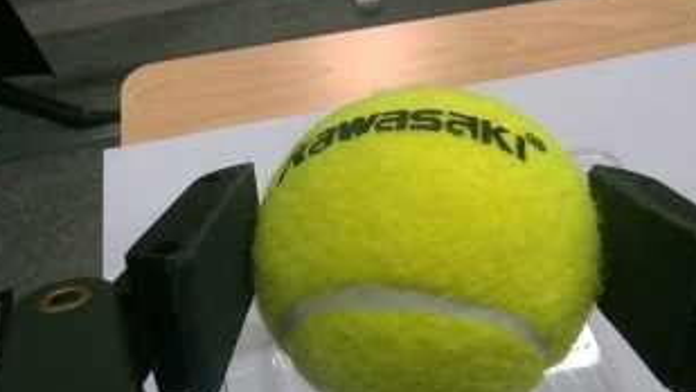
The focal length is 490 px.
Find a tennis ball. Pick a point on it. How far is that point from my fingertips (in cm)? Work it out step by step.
Where the fingertips would meet: at (411, 220), depth ~ 10.8 cm
Tennis ball: at (426, 237), depth ~ 7.9 cm
Forward = object depth - fingertip depth = 7.9 - 10.8 = -2.9 cm
Right of the fingertips ~ 0.1 cm
Down from the fingertips ~ 0.4 cm
Total distance = sqrt(forward**2 + right**2 + down**2) = sqrt((-2.9)**2 + 0.1**2 + 0.4**2) = 2.9 cm
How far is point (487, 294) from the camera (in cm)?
8.0
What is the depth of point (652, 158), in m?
0.287
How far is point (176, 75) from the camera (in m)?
0.356
